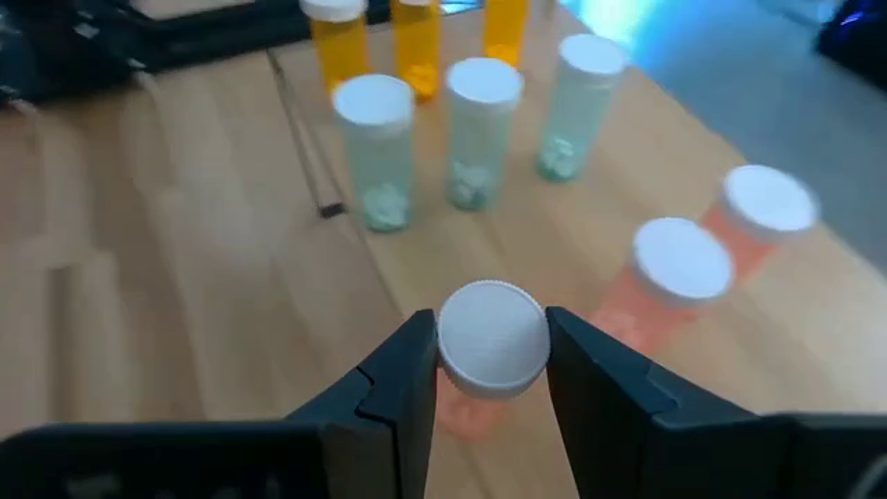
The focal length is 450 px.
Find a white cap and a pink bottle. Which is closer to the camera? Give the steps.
White cap: pixel (494, 341), depth ~ 10.1 cm
Pink bottle: pixel (762, 214), depth ~ 13.0 cm
Depths: 10.1 < 13.0
Answer: white cap
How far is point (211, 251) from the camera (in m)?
0.356
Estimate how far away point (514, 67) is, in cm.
25.8
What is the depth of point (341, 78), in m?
0.216
